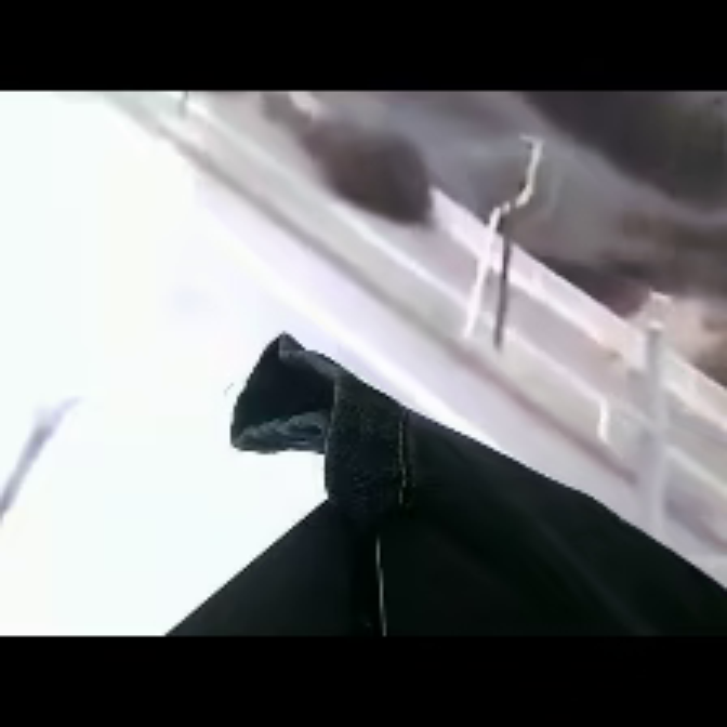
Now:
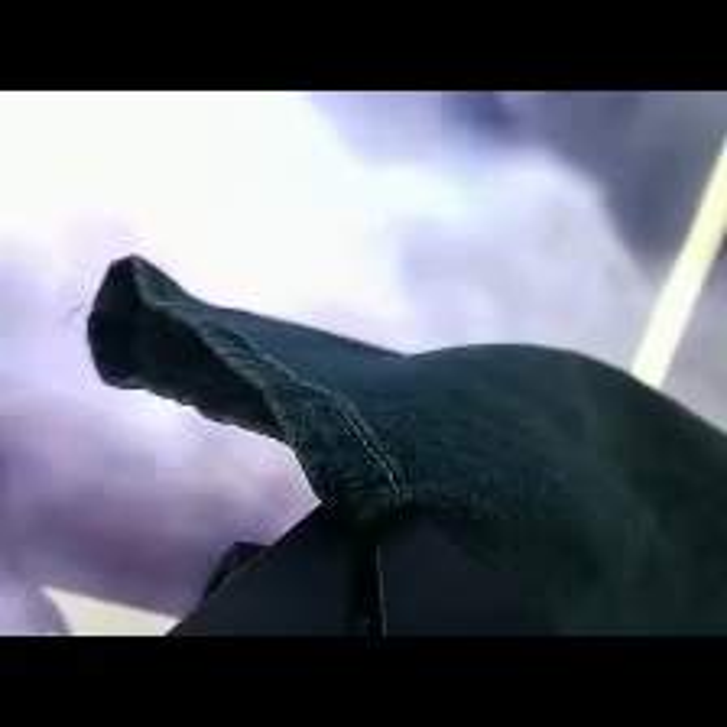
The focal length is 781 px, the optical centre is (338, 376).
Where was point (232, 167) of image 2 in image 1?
[204, 397]
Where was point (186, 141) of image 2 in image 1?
[160, 390]
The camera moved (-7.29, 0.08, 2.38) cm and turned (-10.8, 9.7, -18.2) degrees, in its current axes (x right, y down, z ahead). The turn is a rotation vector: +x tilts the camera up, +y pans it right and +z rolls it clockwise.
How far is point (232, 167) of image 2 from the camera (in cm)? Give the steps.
In image 1: (204, 397)
Lens distortion: small
Without the rotation = (204, 397) rotated by (10.8, -9.7, 18.2) degrees = (85, 181)
Disparity in x = 85 − 232 = -147 px
Pixels from centre = 85 − 338 = -253 px
Depth = (focal length × move right − pixels from centre × move ahead) / disparity = (781 × (-7.29) − (-253) × 2.38) / (-147) = (-5693.49 − (-602.14)) / (-147) = -5091.35 / (-147) = 34.6 cm
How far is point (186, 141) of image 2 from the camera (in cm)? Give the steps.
In image 1: (160, 390)
Lens distortion: small
Without the rotation = (160, 390) rotated by (10.8, -9.7, 18.2) degrees = (39, 157)
Disparity in x = 39 − 186 = -147 px
Pixels from centre = 39 − 338 = -299 px
Depth = (focal length × move right − pixels from centre × move ahead) / disparity = (781 × (-7.29) − (-299) × 2.38) / (-147) = (-5693.49 − (-711.62)) / (-147) = -4981.87 / (-147) = 33.9 cm
